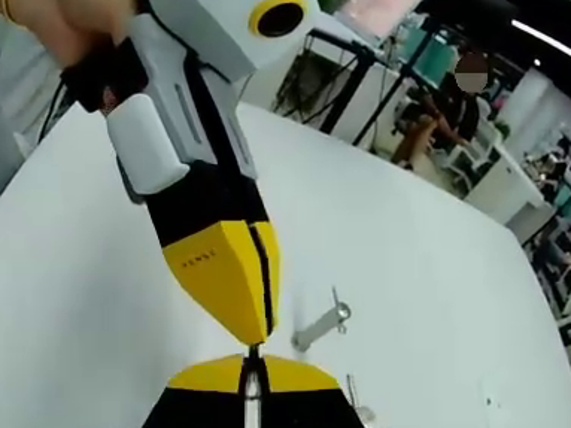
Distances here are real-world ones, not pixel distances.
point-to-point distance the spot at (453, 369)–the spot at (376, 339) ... 0.137 m.
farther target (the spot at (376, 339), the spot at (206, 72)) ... The spot at (376, 339).
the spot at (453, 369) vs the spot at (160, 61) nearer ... The spot at (160, 61).
